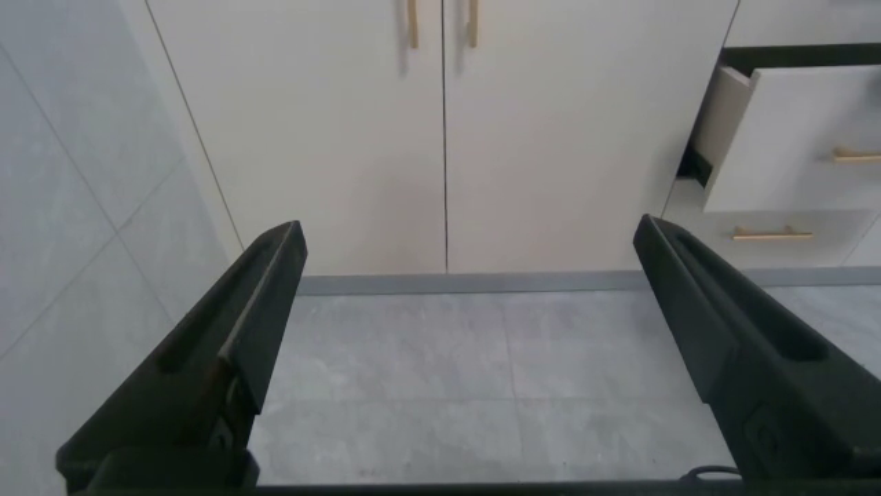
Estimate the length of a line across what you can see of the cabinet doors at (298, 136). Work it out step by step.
Physical size ≈ 40.6 cm
Edges: (200, 138), (444, 135)
Size in pixels = √((444 - 200)² + (138 - 135)²) = 244 px
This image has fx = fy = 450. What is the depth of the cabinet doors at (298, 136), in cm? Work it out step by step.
Depth = focal length × physical size / size in pixels = 450 × 40.6 / 244 = 74.9 cm
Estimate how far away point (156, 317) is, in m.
0.676
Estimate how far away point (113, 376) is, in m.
0.583
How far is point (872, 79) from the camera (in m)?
0.610
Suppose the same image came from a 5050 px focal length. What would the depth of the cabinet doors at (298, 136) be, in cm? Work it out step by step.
Depth = focal length × physical size / size in pixels = 5050 × 40.6 / 244 = 840.3 cm
